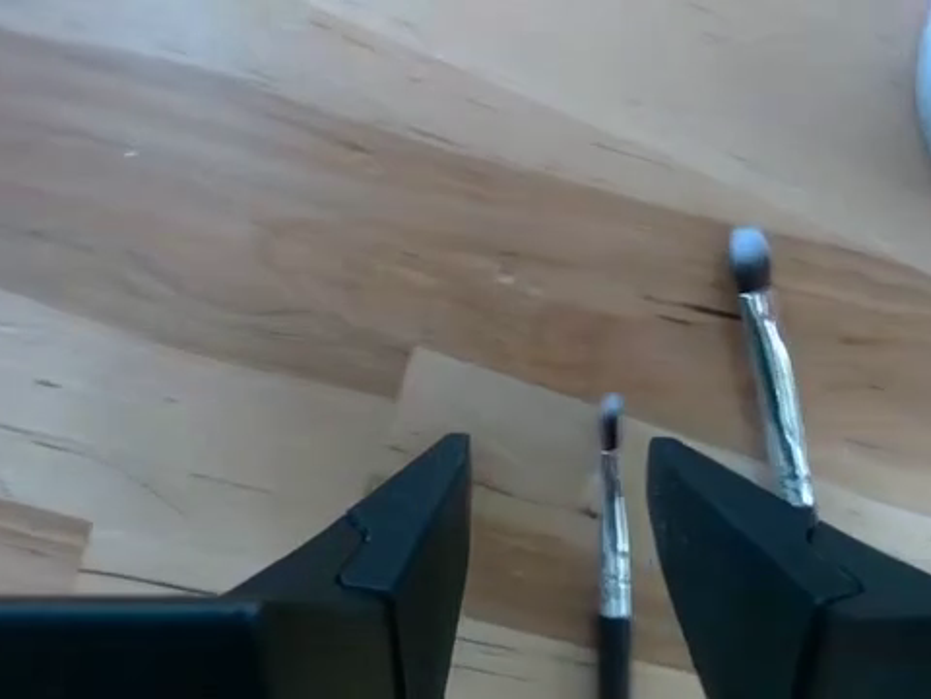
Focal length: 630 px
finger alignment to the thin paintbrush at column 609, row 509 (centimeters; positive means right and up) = 1.0, -1.1
